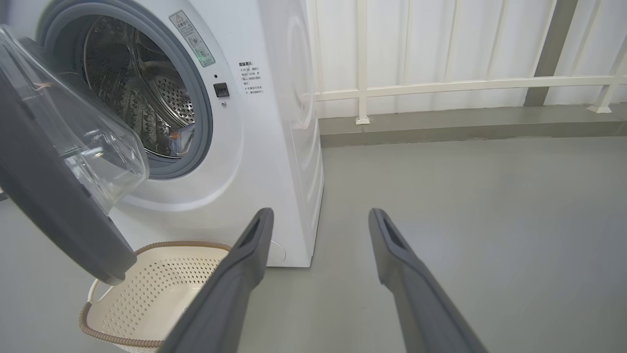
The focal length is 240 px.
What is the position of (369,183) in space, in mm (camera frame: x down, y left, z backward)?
(30, -203, -853)

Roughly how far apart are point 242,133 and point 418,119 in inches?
38.26

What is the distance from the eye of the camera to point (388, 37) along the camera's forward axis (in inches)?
37.83

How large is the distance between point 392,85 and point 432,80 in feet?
0.561

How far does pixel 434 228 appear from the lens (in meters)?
0.642

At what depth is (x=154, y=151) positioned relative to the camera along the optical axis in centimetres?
56.5

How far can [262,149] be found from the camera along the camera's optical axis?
1.314 ft

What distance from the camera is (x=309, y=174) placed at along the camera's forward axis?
0.578 meters

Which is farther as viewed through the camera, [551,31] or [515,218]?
[551,31]

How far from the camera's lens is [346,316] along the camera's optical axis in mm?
475

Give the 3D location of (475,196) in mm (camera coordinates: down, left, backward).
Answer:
(66, -496, -723)

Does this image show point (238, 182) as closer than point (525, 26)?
Yes

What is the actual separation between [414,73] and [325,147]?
496 millimetres

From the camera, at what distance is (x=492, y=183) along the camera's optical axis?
765 millimetres

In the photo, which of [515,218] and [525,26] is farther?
[525,26]

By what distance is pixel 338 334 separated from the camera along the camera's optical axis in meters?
0.449

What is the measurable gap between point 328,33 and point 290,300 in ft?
3.141

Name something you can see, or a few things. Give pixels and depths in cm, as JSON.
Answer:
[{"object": "drum", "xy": [147, 98], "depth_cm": 66.2}]
